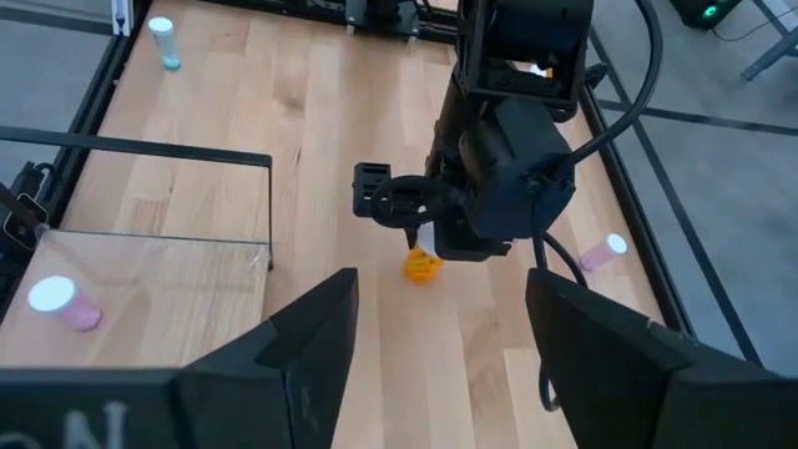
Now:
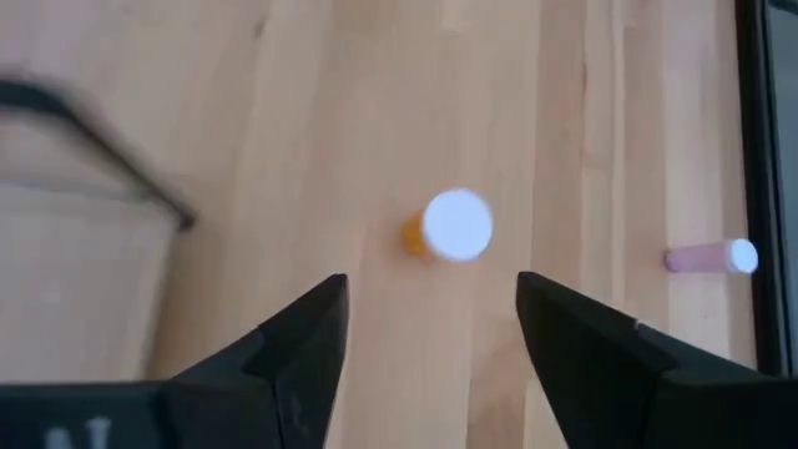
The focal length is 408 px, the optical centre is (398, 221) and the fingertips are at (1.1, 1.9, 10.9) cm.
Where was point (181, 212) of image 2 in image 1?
[270, 256]
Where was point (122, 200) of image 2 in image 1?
[239, 246]
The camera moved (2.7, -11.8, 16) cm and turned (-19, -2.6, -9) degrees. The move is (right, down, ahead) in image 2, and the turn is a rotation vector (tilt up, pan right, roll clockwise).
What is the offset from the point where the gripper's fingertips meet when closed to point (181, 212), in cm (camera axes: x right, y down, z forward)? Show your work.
Match in image 1: (270, 256)
Lens distortion: small
Without the rotation = (270, 256) rotated by (19, 2.6, 9) degrees = (293, 100)
Parallax in x = 293 - 181 = 112 px
Pixels from centre = 293 - 398 = -105 px
Depth = (focal length · move right - pixels from centre · move ahead) / parallax = (408 · 2.7 - (-105) · 16) / 112 = (1101.6 - (-1680)) / 112 = 2781.6 / 112 = 24.8 cm
Right of the camera = (x - centre x) · depth / focal length = (181 - 398) · 24.8 / 408 = -13.2 cm
Down from the camera = (y - centre y) · depth / focal length = (212 - 221) · 24.8 / 408 = -0.5 cm
From the fingertips = (right, down, depth) - fingertips = (-13.2, -0.5, 24.8) - (1.1, 1.9, 10.9) = (-14.3, -2.4, 13.9) cm
Between the fingers? no
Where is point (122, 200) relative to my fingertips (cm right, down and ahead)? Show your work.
Match in image 1: (239, 246)
Lens distortion: small
Without the rotation = (239, 246) rotated by (19, 2.6, 9) degrees = (262, 84)
Parallax in x = 262 - 122 = 140 px
Pixels from centre = 262 - 398 = -136 px
Depth = (focal length · move right - pixels from centre · move ahead) / parallax = (408 · 2.7 - (-136) · 16) / 140 = (1101.6 - (-2176)) / 140 = 3277.6 / 140 = 23.4 cm
Right of the camera ≈ -16.0 cm
Down from the camera ≈ -1.2 cm
From the fingertips = (right, down, depth) - fingertips = (-16.0, -1.2, 23.4) - (1.1, 1.9, 10.9) = (-17.1, -3.1, 12.5) cm
Between the fingers? no
